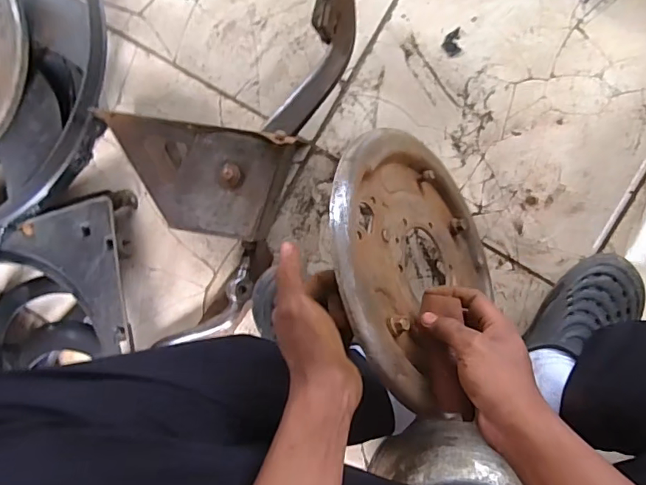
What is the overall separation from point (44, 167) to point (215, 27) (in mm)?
281

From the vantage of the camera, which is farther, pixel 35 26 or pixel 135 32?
pixel 135 32

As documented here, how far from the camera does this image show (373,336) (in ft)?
1.326

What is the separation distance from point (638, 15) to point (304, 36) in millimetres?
434

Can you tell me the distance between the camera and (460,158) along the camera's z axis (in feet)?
2.110

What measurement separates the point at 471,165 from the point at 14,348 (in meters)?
0.645

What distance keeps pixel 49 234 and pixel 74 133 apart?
0.476 ft

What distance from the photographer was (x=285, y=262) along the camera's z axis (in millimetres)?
403

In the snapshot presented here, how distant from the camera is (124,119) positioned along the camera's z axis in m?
0.625

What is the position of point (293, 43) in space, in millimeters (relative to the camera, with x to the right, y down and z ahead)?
(-33, -263, 679)

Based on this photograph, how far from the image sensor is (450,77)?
64.5cm

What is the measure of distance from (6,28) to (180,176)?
0.234m

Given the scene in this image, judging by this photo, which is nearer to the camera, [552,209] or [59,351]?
[552,209]

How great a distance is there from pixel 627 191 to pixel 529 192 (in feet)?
0.424

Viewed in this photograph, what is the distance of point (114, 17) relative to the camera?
0.710 m

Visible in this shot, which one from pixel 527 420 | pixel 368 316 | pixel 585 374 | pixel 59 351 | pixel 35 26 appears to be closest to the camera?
pixel 527 420

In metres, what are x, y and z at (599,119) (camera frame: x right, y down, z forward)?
(0.363, -0.158, 0.610)

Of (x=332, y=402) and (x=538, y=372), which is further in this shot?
(x=538, y=372)

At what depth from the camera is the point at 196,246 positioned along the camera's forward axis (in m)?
0.697

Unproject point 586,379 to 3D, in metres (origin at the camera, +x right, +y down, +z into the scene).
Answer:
(0.278, 0.144, 0.480)

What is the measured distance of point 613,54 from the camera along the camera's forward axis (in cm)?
60.7

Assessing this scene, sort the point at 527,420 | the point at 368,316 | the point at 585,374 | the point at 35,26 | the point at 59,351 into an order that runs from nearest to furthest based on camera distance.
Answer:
the point at 527,420 < the point at 368,316 < the point at 585,374 < the point at 35,26 < the point at 59,351

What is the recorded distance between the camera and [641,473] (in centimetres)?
38.9
